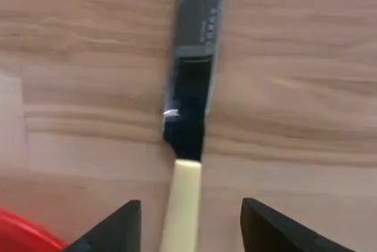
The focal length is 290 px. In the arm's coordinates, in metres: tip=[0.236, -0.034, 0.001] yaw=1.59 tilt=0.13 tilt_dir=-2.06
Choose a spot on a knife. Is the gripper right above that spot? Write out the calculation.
Knife: at (178, 205)
Spot straight below the gripper: (191, 199)
Gap right in the picture ≈ -0.005 m
Gap up in the picture ≈ -0.003 m
Picture right, in the arm's axes = (cos(yaw), sin(yaw)) = (cos(1.59), sin(1.59)) = (-0.019, 1.000)
Picture up, in the arm's axes = (-sin(yaw), cos(yaw)) = (-1.000, -0.019)
Move = gap right × picture right + gap up × picture up = -0.005 × (-0.019, 1.000) + (-0.003) × (-1.000, -0.019) = (0.003, -0.005) m
New position = tip + move = (0.236, -0.034) + (0.003, -0.005) = (0.239, -0.039) m
Distance to move = √(0.003² + (-0.005)²) = 0.006 m
Lined up (within 0.02 m)? 0.006 < 0.02, so yes
